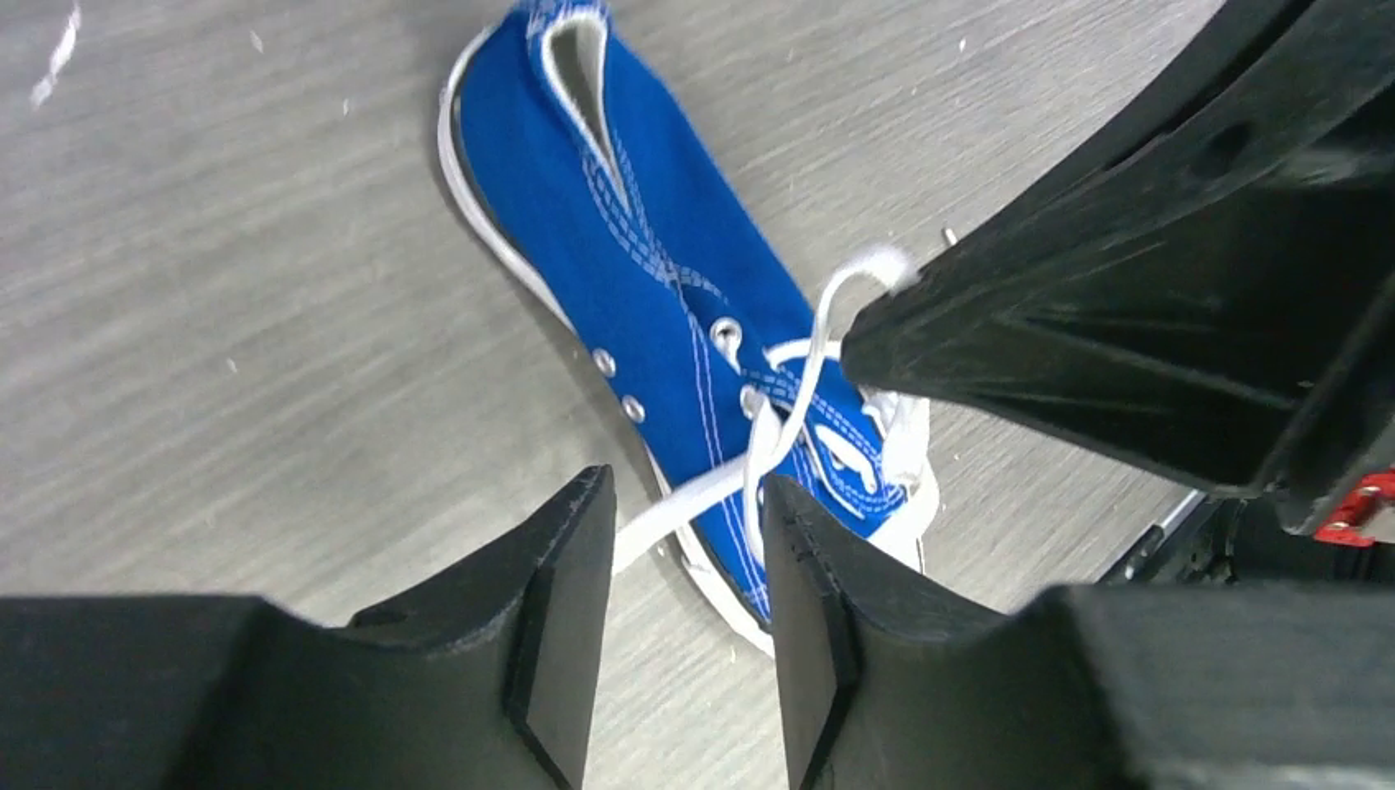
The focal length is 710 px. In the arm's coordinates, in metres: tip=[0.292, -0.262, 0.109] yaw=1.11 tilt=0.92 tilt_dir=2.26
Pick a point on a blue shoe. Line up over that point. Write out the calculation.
Blue shoe: pixel (602, 209)
Where the gripper would land: (546, 435)
Gap right in the picture ≈ -0.004 m
Gap up in the picture ≈ 0.062 m
Picture right, in the arm's axes = (cos(yaw), sin(yaw)) = (cos(1.11), sin(1.11)) = (0.445, 0.896)
Picture up, in the arm's axes = (-sin(yaw), cos(yaw)) = (-0.896, 0.445)
Move = gap right × picture right + gap up × picture up = -0.004 × (0.445, 0.896) + 0.062 × (-0.896, 0.445) = (-0.057, 0.024) m
New position = tip + move = (0.292, -0.262) + (-0.057, 0.024) = (0.235, -0.238) m
Length of the move = √((-0.057)² + 0.024²) = 0.062 m
Lined up to begin with (within 0.02 m)? 0.062 ≥ 0.02, so no
